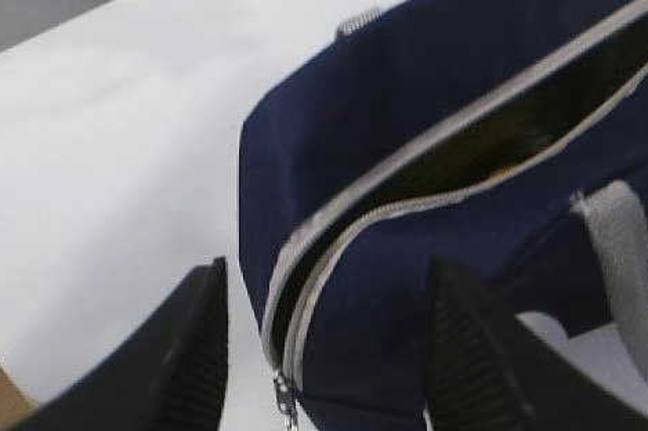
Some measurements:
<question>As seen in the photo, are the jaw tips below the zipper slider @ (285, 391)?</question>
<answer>No.</answer>
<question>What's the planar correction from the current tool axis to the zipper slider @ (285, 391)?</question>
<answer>1.3cm left / 12.5cm down.</answer>
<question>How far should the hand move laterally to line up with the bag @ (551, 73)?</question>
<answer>9.1cm right.</answer>
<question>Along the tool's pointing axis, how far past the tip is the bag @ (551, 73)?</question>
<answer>14.9cm.</answer>
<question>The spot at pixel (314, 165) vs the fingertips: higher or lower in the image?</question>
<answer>Higher.</answer>
